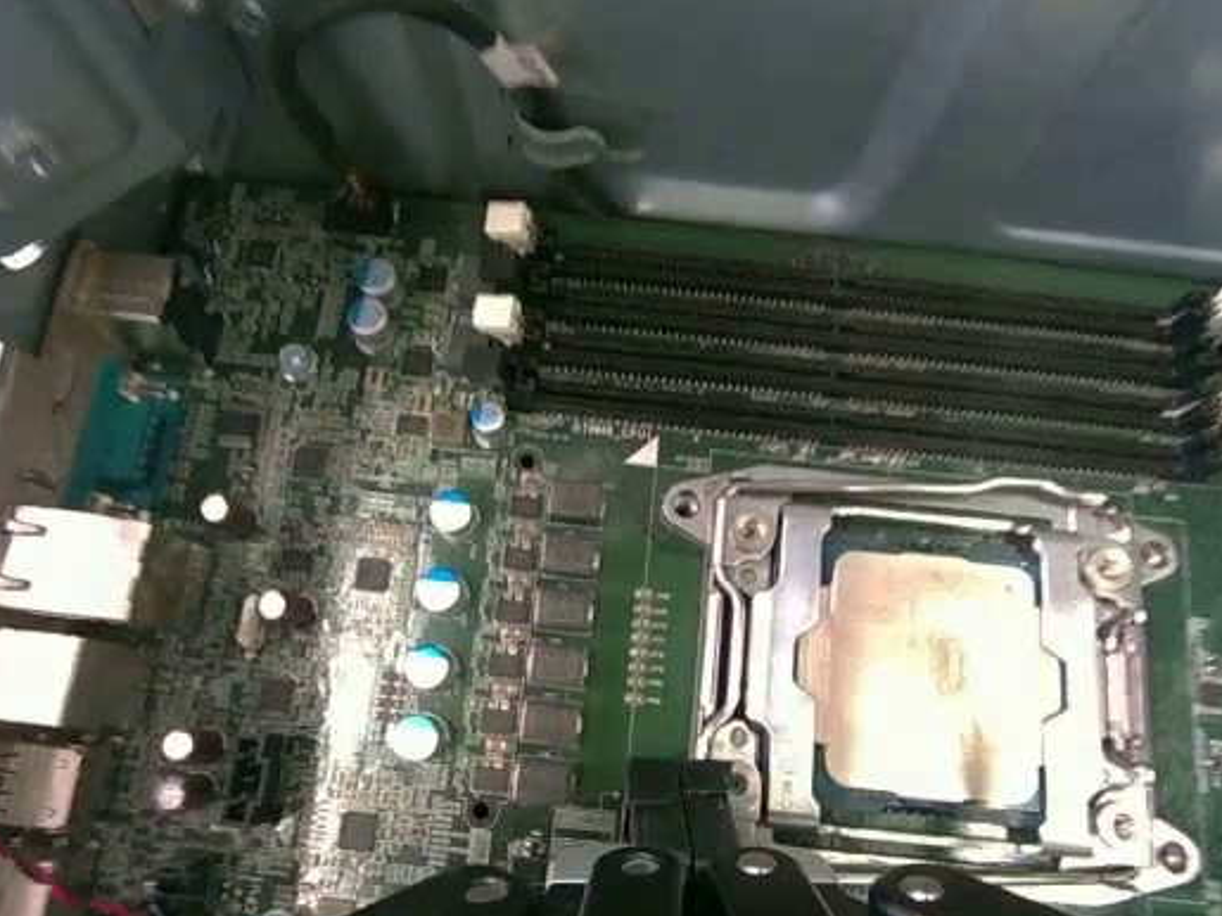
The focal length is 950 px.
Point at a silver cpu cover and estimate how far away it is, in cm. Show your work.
Position in the image: (940, 684)
Opposite edges: (704, 675), (1147, 697)
Apparent size = √((1147 − 704)² + (697 − 675)²) = 444 px
True size ≈ 8.3 cm
Depth = focal length × true size / apparent size = 950 × 8.3 / 444 = 17.8 cm
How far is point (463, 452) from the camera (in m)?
0.188
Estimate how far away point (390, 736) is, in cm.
17.2
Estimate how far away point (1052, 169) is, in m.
0.177
